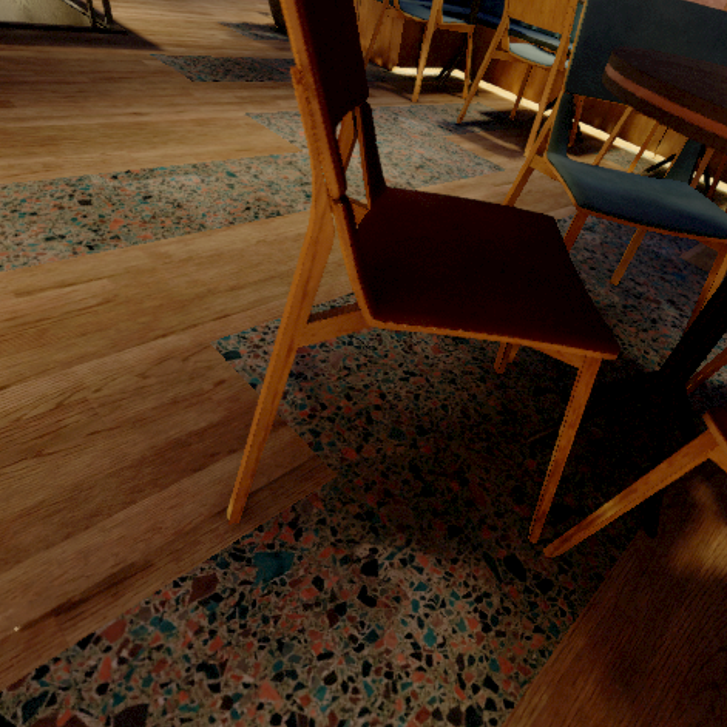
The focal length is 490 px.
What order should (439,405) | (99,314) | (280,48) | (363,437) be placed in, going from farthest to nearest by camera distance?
1. (280,48)
2. (99,314)
3. (439,405)
4. (363,437)

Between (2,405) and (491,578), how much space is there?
1.01 meters

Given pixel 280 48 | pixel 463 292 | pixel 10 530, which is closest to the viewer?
pixel 463 292

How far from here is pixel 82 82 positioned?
255 cm

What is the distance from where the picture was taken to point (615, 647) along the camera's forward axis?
2.65ft

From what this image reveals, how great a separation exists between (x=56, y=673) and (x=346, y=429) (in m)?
0.62

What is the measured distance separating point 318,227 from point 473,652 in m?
0.70

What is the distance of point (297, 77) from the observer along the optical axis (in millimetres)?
501

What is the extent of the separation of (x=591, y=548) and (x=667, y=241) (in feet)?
6.25

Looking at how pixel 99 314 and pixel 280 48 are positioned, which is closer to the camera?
pixel 99 314

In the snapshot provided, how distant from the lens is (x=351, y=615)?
811 millimetres

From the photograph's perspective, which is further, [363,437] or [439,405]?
[439,405]

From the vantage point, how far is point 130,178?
188 cm

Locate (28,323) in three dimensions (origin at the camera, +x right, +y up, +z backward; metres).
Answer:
(-0.77, 0.09, -1.24)

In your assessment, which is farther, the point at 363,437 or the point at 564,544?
the point at 363,437

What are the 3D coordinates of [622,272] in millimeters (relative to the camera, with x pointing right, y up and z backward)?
(984, 343, -1778)

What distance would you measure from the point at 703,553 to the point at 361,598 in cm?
74

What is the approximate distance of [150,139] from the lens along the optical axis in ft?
7.11

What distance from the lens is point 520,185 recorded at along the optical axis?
1.56 m

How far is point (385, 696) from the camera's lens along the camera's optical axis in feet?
2.38

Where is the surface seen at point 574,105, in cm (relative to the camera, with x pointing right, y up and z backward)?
(147, 177, -331)

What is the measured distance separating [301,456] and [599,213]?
34.4 inches

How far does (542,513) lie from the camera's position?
35.3 inches
